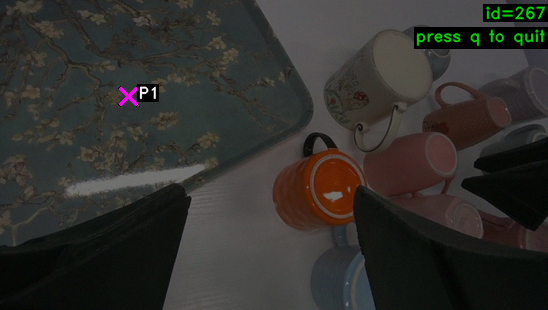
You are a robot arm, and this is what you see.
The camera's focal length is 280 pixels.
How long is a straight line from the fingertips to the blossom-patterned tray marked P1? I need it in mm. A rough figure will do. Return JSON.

{"answer_mm": 253}

